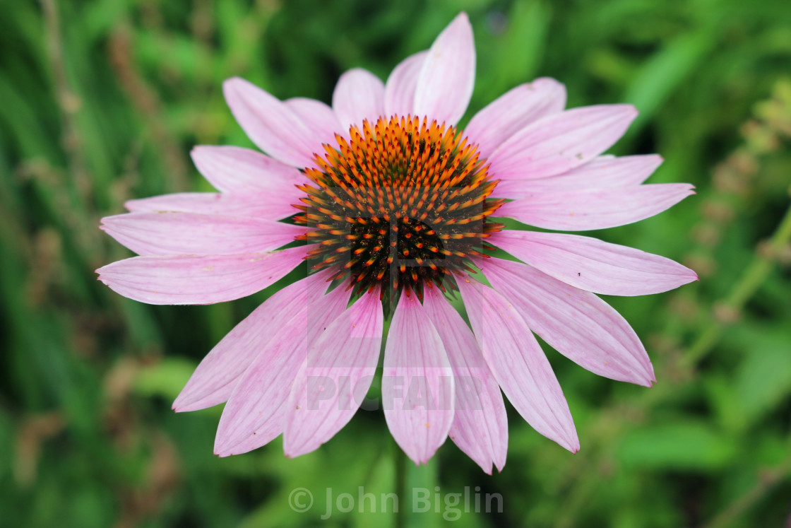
Does the drooping petal at (198, 276) sit beyond the 27 centimetres mark from the camera? Return JSON. Answer: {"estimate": false}
How far does the flower head lie from the point of view of this shot (centimeters)? Roughly is fine. Return JSON. Answer: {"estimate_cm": 12}
Tell me whether the point at (537, 106) is closer to the camera than the point at (441, 385). Return JSON. Answer: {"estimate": false}
Measure how far the flower head at (407, 256) and the drooping petal at (198, 276) are from each other. In centimeters, please. Roughly is fine. Return JSON. Answer: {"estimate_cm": 3}
Work out how far the point at (314, 418) is from the camera's viewpoint. In centimeters, please. Roughly is fine. Return JSON. Answer: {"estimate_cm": 11}
